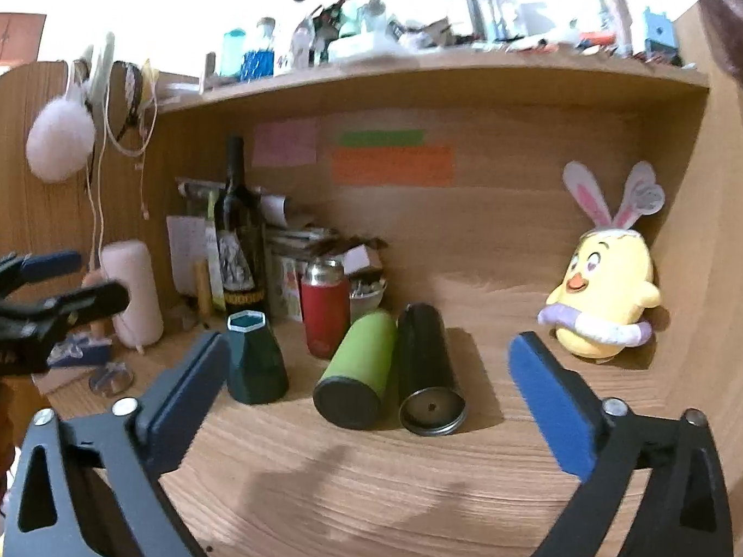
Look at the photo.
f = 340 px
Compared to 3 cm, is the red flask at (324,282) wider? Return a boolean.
true
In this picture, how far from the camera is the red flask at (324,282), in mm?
407
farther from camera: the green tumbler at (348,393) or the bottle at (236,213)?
bottle
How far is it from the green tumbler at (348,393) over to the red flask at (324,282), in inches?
6.0
